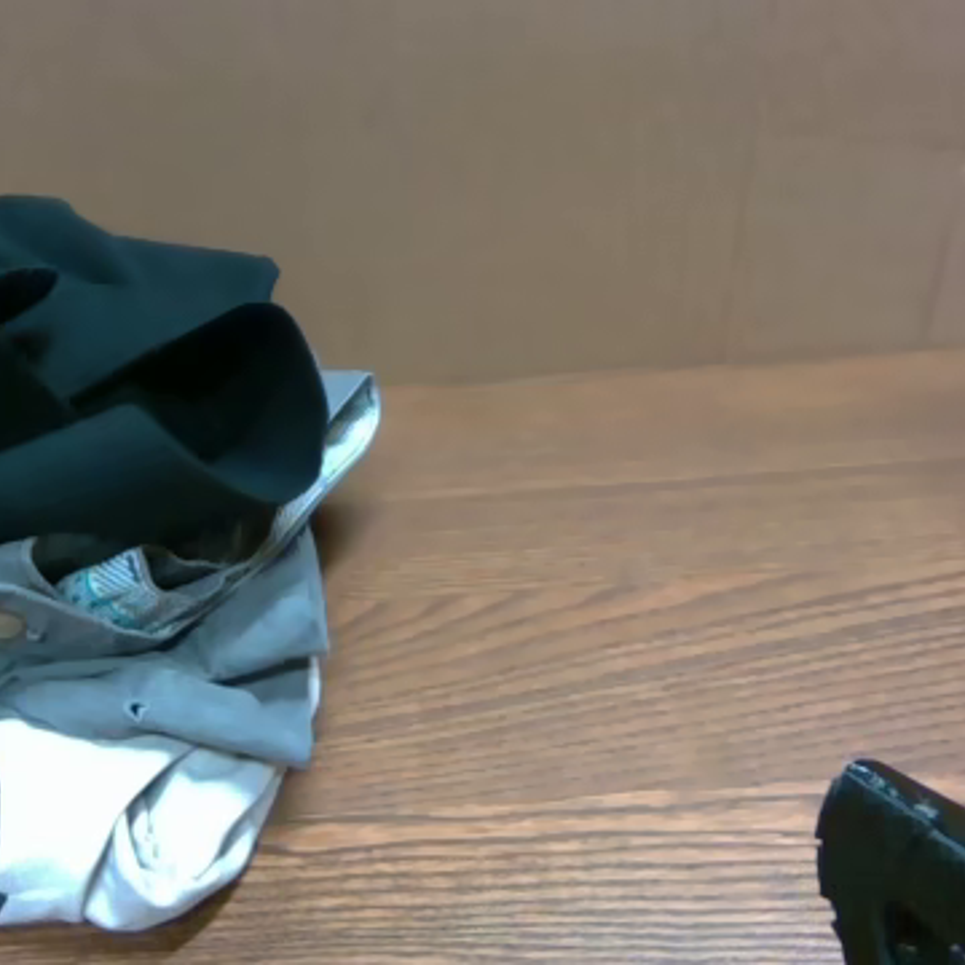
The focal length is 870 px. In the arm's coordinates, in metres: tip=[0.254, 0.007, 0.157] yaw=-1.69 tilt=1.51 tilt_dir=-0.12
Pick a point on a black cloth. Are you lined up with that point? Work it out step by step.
Black cloth: pixel (33, 379)
Where the gripper would land if it went straight down: below the image
Offset right in the image ≈ -0.124 m
Offset up in the image ≈ 0.196 m
Image right, in the arm's axes = (cos(yaw), sin(yaw)) = (cos(-1.69), sin(-1.69)) = (-0.119, -0.993)
Image up, in the arm's axes = (-sin(yaw), cos(yaw)) = (0.993, -0.119)
Move = offset right * image right + offset up * image up = -0.124 * (-0.119, -0.993) + 0.196 * (0.993, -0.119) = (0.209, 0.100) m
Goal = tip + move = (0.254, 0.007) + (0.209, 0.100) = (0.463, 0.107) m
Length of the move = sqrt(0.209^2 + 0.100^2) = 0.232 m
Lined up (within 0.02 m)? 0.232 >= 0.02, so no
